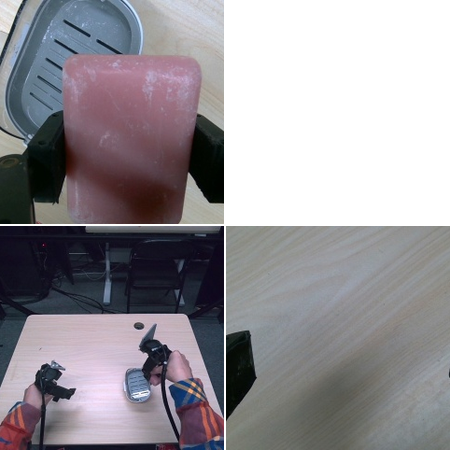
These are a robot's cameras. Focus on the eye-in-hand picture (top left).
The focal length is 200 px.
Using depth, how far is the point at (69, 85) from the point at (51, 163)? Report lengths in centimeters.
2.9 cm or so.
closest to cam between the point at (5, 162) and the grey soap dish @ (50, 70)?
The nearer one is the point at (5, 162).
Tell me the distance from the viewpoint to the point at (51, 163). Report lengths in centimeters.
Maybe 7.1 cm.
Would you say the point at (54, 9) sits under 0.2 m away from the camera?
yes
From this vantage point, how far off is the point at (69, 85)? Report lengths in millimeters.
73 mm.
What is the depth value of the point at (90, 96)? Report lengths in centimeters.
That's 7.3 cm.
